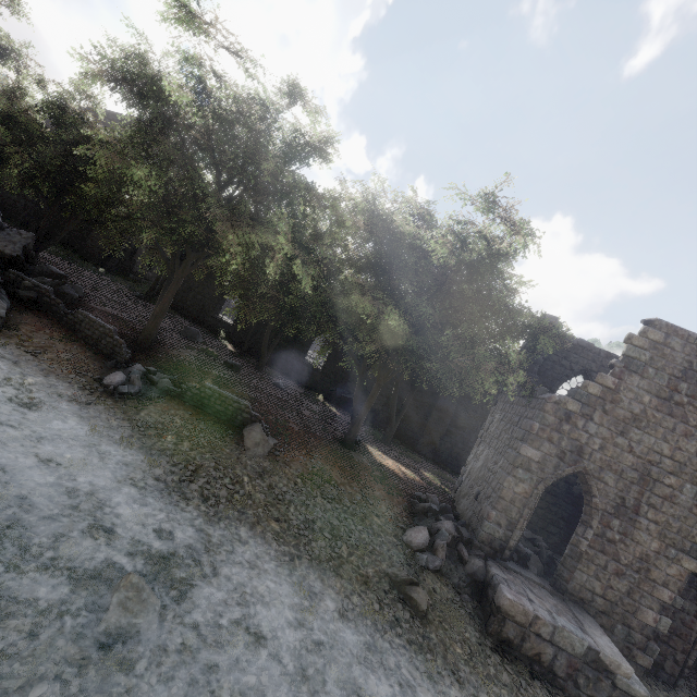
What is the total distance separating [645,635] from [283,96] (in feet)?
69.9

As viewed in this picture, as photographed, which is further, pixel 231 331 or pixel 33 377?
pixel 231 331

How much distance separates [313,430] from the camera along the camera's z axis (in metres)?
15.5

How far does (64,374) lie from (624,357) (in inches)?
718

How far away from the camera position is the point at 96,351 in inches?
504

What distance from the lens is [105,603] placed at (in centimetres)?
580

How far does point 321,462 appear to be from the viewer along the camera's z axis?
13.2 meters

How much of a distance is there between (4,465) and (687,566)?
1872cm

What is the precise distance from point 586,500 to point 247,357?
67.5ft

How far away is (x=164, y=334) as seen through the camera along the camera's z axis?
17703mm

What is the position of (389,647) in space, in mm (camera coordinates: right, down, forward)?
(915, 6695, 7805)

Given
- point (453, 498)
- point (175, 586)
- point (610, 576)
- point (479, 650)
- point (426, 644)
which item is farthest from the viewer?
point (453, 498)

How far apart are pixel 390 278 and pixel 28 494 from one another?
11881 millimetres

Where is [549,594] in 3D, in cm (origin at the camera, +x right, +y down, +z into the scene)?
(646, 790, 1121)

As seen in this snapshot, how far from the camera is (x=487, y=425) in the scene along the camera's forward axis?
1712 centimetres

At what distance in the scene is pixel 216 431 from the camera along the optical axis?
1182cm

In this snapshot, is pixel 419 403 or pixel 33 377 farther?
pixel 419 403

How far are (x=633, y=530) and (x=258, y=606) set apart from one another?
1181 cm

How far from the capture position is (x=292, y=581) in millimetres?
8109

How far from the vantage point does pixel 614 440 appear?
11.6 m

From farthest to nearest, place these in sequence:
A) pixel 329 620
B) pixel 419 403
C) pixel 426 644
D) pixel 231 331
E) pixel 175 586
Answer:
pixel 231 331, pixel 419 403, pixel 426 644, pixel 329 620, pixel 175 586

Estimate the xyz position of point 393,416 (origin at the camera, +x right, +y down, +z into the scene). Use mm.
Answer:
(2778, 4184, 21422)
